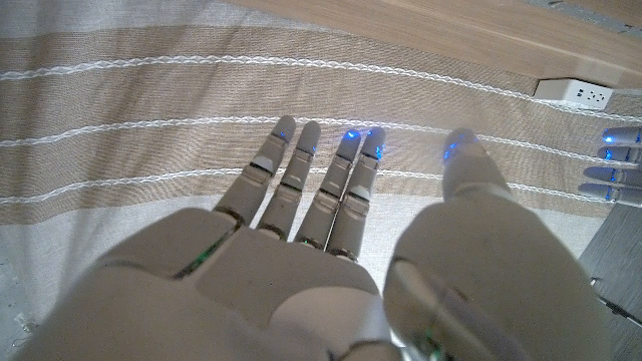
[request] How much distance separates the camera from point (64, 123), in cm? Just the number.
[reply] 43.2
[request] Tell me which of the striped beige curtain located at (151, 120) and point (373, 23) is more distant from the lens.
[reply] striped beige curtain located at (151, 120)
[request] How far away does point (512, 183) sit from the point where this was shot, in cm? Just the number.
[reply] 61.9
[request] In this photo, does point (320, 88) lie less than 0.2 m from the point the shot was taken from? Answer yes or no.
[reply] no
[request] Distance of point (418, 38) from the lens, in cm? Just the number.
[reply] 41.6
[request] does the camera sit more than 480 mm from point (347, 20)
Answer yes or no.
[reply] no
